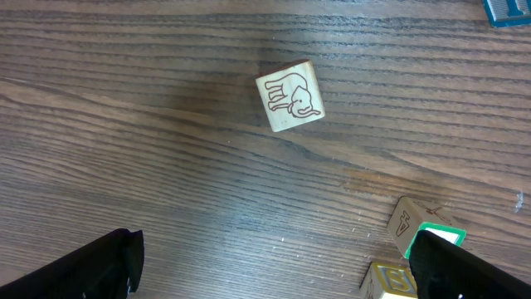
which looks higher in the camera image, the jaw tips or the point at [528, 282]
the jaw tips
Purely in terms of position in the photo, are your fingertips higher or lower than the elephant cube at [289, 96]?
lower
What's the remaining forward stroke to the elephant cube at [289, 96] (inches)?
around 3 in
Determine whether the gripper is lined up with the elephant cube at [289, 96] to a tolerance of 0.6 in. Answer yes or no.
no
